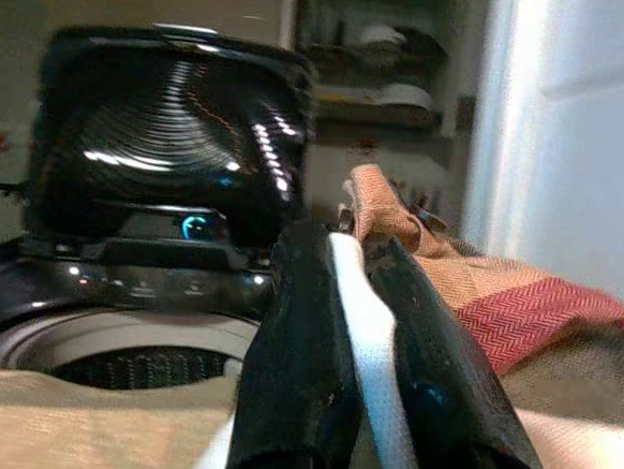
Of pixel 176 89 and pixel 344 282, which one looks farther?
pixel 176 89

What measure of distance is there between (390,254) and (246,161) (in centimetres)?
60.2

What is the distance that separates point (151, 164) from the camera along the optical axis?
0.641 m

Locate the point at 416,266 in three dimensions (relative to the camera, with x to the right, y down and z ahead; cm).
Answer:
(1.8, 0.6, 7.6)

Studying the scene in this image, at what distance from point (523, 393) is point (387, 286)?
4.5 cm

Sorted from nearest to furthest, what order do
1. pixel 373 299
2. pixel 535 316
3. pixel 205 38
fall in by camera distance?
pixel 373 299
pixel 535 316
pixel 205 38

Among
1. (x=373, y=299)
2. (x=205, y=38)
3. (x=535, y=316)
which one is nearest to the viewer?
(x=373, y=299)

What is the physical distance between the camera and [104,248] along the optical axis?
64.8 centimetres

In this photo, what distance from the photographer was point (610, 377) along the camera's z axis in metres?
0.093

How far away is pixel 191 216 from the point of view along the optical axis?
26.07 inches

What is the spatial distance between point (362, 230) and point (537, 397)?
0.163 feet

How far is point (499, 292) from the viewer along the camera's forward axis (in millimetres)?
97

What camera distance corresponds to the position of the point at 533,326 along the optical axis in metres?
0.089

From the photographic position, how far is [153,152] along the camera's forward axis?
641 millimetres

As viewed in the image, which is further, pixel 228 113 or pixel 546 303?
pixel 228 113

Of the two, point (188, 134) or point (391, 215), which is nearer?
point (391, 215)

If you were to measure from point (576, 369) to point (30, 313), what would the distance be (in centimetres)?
67.7

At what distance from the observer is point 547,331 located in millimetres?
91

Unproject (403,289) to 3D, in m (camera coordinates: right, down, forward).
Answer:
(0.014, 0.009, 0.069)

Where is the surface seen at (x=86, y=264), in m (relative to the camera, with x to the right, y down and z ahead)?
(-0.339, 0.045, 0.649)

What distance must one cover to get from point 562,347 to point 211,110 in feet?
2.083

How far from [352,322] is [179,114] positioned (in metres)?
0.646

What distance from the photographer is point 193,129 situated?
648 millimetres
